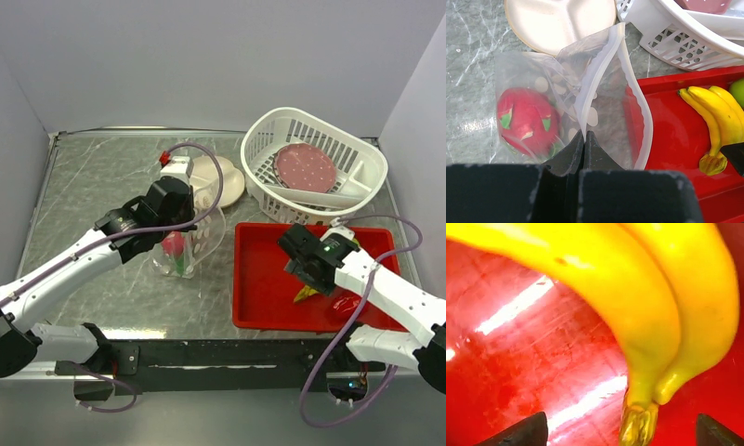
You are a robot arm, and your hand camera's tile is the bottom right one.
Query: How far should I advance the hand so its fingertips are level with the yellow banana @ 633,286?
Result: Approximately 4.2 centimeters.
